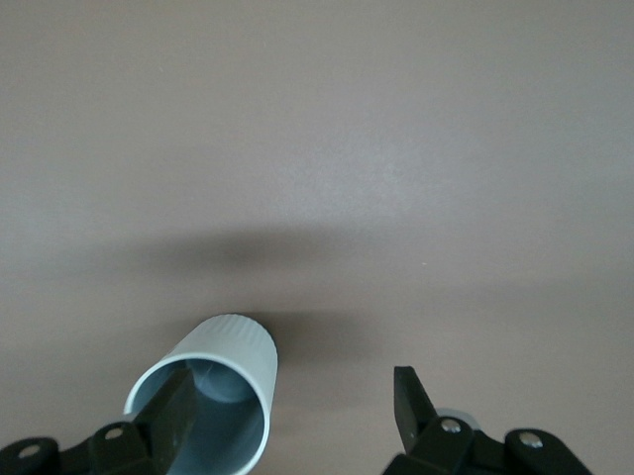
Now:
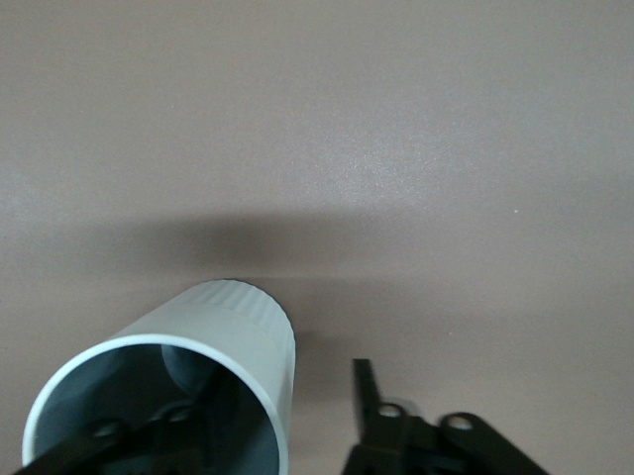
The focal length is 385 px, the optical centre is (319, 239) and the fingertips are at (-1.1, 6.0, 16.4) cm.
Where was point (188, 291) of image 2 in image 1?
[205, 324]
